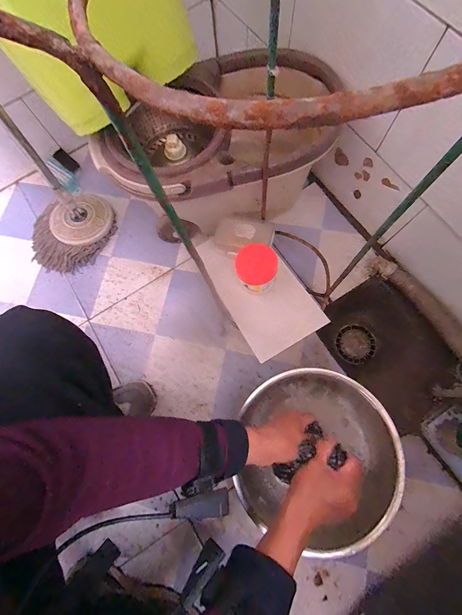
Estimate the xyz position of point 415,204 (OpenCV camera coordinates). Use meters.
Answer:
(0.370, -0.206, 0.530)

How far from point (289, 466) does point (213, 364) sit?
28.5 cm

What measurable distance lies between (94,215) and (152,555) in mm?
789

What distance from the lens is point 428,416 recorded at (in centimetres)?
57.1

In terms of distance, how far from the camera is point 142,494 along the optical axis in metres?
0.306

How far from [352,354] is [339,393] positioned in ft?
0.462

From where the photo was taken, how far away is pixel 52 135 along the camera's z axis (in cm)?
74.4

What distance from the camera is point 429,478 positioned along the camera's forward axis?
0.547m

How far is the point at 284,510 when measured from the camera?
0.375m

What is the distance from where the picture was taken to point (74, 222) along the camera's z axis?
27.47 inches

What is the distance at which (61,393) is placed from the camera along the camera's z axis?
0.335m

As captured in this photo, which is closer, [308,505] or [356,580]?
[308,505]

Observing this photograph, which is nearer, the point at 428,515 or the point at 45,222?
the point at 428,515

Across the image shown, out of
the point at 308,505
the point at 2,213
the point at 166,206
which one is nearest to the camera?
the point at 166,206

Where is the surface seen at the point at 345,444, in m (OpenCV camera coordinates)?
(0.235, 0.279, 0.541)

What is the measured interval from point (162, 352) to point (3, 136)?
0.723 meters

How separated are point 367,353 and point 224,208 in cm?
50.3

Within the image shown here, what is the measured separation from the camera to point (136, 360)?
2.097 ft

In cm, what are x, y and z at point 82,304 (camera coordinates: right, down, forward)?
(-38.4, -0.9, 68.6)

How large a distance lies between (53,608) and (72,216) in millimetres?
755

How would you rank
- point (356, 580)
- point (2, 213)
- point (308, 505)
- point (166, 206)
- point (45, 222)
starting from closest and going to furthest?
point (166, 206) < point (308, 505) < point (356, 580) < point (45, 222) < point (2, 213)

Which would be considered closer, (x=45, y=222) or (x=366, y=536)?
(x=366, y=536)

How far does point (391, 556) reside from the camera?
508mm
